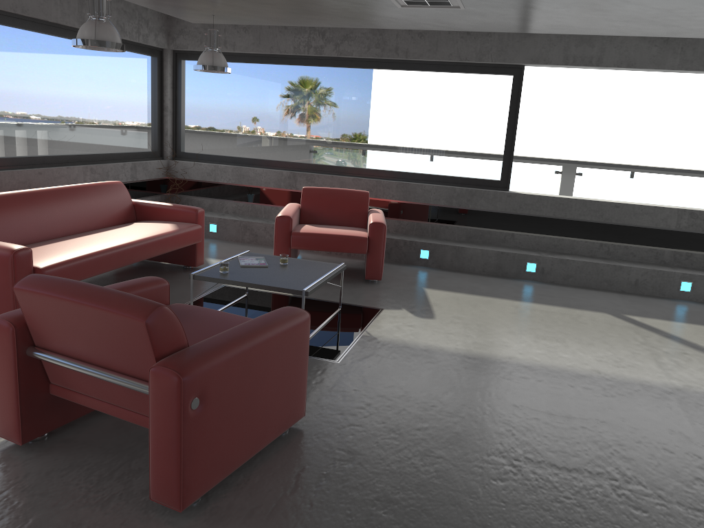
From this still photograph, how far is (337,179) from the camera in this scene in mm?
7991

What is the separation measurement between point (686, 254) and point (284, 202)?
497 centimetres

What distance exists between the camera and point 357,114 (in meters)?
7.94

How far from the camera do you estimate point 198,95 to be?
27.9 feet

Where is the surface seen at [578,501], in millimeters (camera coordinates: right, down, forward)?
(1064, 1116, 2863)

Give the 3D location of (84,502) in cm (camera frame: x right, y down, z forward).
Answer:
(-114, 102, 261)

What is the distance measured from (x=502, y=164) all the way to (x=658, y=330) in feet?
9.26

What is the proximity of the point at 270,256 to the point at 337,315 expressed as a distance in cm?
82

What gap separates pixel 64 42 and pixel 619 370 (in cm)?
642

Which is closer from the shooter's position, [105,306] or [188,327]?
[105,306]

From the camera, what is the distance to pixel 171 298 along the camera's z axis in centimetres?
551

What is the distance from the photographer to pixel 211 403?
2557 millimetres

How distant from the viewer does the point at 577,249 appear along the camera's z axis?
7341 mm

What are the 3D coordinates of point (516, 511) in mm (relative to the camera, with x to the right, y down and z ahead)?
(743, 1118, 2751)

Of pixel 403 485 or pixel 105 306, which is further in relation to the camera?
pixel 403 485

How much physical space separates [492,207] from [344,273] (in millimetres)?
2081

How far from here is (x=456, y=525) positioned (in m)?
2.63

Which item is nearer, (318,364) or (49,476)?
(49,476)

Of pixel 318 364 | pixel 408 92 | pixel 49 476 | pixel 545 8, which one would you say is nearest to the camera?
pixel 49 476

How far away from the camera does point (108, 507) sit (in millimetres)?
2587

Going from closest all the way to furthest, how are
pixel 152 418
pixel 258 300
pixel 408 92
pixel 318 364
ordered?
1. pixel 152 418
2. pixel 318 364
3. pixel 258 300
4. pixel 408 92

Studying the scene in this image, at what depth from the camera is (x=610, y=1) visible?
4430mm

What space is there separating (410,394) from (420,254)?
377 cm
